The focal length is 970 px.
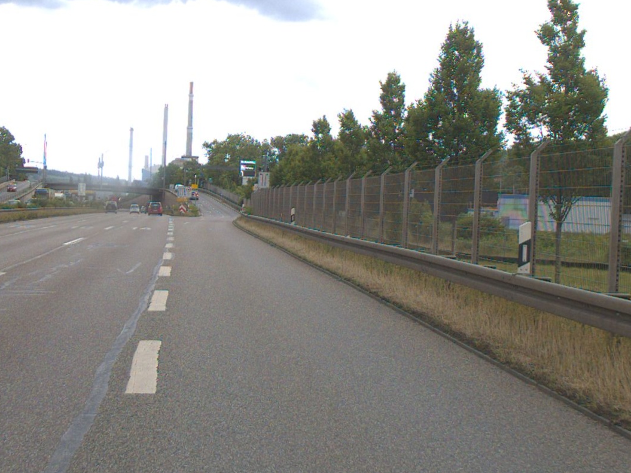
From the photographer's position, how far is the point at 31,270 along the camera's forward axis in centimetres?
2072

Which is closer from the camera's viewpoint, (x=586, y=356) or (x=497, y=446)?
(x=497, y=446)

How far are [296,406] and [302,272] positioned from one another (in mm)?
14425

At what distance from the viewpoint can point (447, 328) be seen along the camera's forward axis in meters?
11.5

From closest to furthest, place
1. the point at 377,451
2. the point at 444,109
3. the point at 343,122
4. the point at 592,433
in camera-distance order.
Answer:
1. the point at 377,451
2. the point at 592,433
3. the point at 444,109
4. the point at 343,122

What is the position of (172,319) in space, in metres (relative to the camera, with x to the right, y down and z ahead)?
(-1.88, 1.05, 12.67)

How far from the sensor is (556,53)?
2080 centimetres

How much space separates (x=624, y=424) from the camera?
6927mm

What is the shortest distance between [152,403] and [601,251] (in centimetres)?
579

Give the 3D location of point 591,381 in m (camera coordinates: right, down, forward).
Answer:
(2.22, 1.11, 8.03)

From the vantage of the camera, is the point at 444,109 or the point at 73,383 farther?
the point at 444,109

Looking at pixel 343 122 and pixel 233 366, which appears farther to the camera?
pixel 343 122

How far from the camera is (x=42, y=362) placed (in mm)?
9047

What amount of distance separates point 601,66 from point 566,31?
1035 mm

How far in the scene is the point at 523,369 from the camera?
29.3 feet

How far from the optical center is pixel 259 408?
737 cm

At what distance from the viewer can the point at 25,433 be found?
6.25 meters

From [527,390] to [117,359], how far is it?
390cm

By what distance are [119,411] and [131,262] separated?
56.2ft

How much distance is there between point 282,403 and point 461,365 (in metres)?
2.55

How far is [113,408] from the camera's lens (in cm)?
713

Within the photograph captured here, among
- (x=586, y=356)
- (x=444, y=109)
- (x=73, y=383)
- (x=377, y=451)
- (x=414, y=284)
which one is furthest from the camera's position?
(x=444, y=109)

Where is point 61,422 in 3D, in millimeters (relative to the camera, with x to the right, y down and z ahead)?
(-1785, 1250, 6737)
